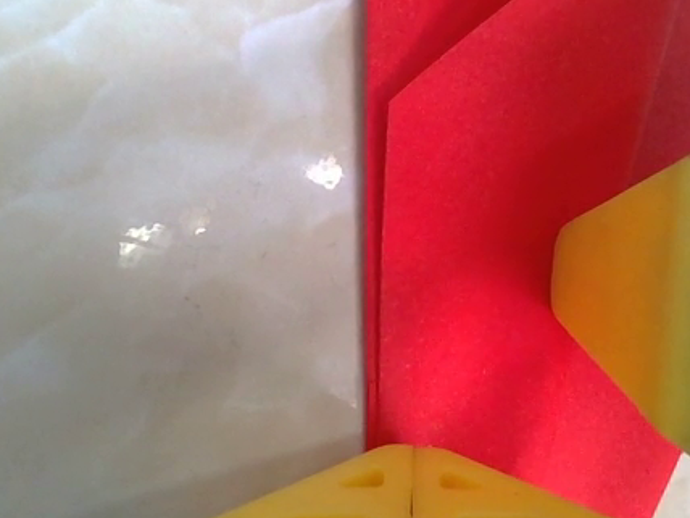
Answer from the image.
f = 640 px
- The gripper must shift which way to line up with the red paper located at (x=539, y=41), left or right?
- Looks like right.
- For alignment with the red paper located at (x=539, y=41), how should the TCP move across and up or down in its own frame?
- It's 0.8 inches right and 2.2 inches up in the gripper's frame.
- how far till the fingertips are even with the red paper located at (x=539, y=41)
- 1.8 inches ahead.
